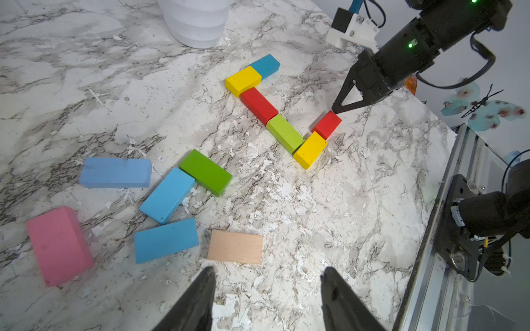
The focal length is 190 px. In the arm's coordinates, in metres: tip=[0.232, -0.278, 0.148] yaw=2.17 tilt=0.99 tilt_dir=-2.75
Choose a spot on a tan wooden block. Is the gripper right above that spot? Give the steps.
Tan wooden block: at (235, 246)
Going straight down, the gripper lands at: (233, 274)
Error right in the picture ≈ -0.002 m
Error up in the picture ≈ 0.026 m
Picture right, in the arm's axes = (cos(yaw), sin(yaw)) = (cos(2.17), sin(2.17)) = (-0.564, 0.826)
Picture up, in the arm's axes = (-sin(yaw), cos(yaw)) = (-0.826, -0.564)
Move = error right · picture right + error up · picture up = -0.002 · (-0.564, 0.826) + 0.026 · (-0.826, -0.564) = (-0.020, -0.016) m
Target = tip + move = (0.232, -0.278) + (-0.020, -0.016) = (0.212, -0.294) m
Length of the move = √((-0.020)² + (-0.016)²) = 0.026 m
Lined up (within 0.02 m)? 0.026 ≥ 0.02, so no
